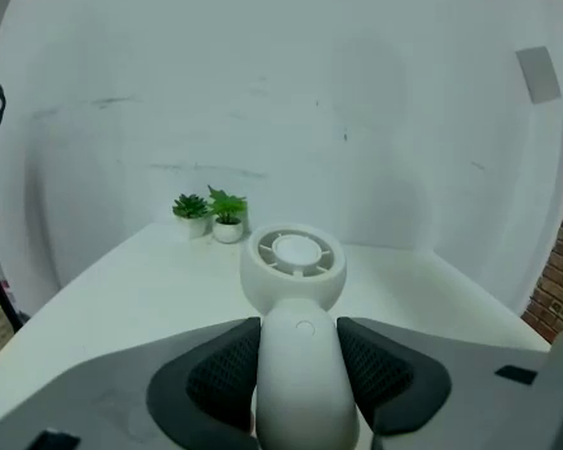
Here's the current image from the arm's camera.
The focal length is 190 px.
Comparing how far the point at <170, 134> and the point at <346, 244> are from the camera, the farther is the point at <346, 244>.
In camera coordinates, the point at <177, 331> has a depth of 17.1 cm.
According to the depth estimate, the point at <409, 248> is 47.0 cm from the camera.
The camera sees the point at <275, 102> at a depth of 34.7 cm.
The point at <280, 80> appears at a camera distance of 33.2 cm.
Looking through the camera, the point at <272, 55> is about 31.3 cm away.
